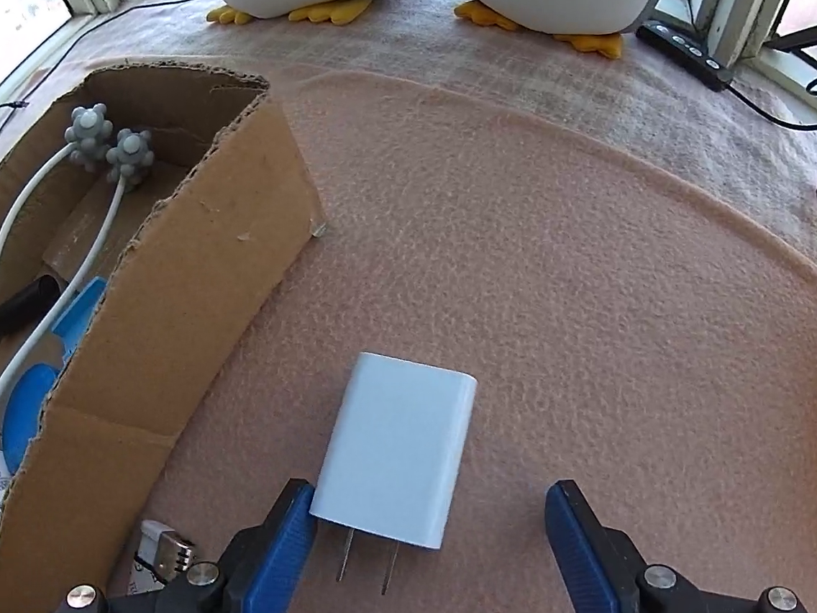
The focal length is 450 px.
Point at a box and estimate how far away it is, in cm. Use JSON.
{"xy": [206, 237], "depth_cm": 10.3}
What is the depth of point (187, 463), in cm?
13.4
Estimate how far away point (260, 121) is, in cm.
10.0
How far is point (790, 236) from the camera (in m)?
0.150
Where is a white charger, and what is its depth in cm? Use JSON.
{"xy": [390, 468], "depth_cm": 10.7}
